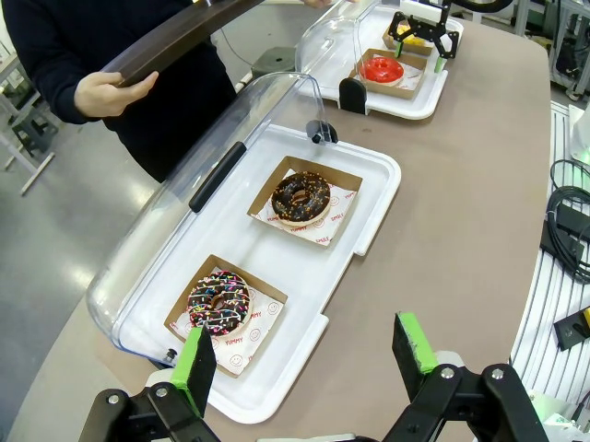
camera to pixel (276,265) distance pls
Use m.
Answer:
About 0.487 m from the camera.
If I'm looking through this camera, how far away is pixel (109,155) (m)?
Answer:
Maybe 2.213 m.
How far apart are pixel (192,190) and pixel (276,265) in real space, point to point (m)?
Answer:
About 0.181 m.
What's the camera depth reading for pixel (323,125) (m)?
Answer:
About 0.529 m from the camera.
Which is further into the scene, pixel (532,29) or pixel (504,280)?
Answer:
Pixel (532,29).
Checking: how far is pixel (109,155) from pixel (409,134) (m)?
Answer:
Roughly 2.328 m in a straight line.
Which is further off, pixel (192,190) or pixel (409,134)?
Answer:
Pixel (409,134) is farther.
